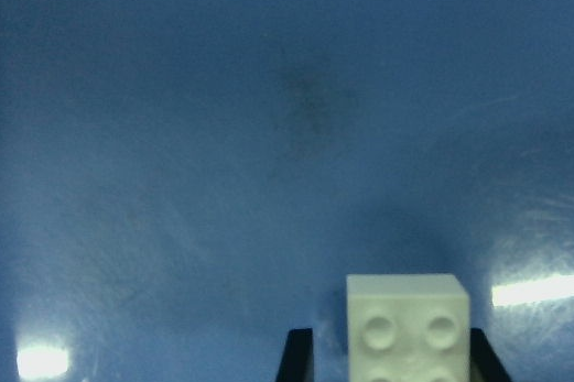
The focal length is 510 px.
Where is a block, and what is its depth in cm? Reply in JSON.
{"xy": [408, 319], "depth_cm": 13.5}
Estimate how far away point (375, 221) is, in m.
0.161
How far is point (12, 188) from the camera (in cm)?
15.9
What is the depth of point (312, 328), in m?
0.165
